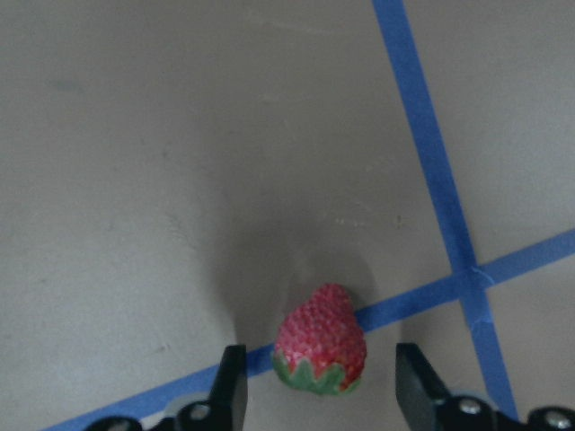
1. Find the distance between pixel (43, 305) and pixel (283, 252).
Options: 8.6 centimetres | 4.2 centimetres
8.6 centimetres
2. how far away is pixel (333, 87) from the camera in this shot
Options: 26.4 centimetres | 14.1 centimetres | 7.5 centimetres
14.1 centimetres
3. Could you estimate how far pixel (129, 54) is from the camera?
Options: 24.7 centimetres | 13.4 centimetres
13.4 centimetres
4. What's the distance to pixel (419, 285) from the camera position?
Options: 22.7 centimetres | 15.7 centimetres
15.7 centimetres
5. How far apart are pixel (419, 285) and pixel (129, 54) in real space, point to point?
Options: 52.6 centimetres | 12.9 centimetres | 26.0 centimetres
12.9 centimetres
6. What depth would a depth sensor at the camera report for pixel (283, 252)?
Options: 31.8 centimetres | 3.4 centimetres | 15.0 centimetres | 7.1 centimetres
15.0 centimetres
7. Give me the depth of pixel (43, 305).
Options: 31.7 centimetres | 14.6 centimetres | 6.7 centimetres | 69.1 centimetres
14.6 centimetres
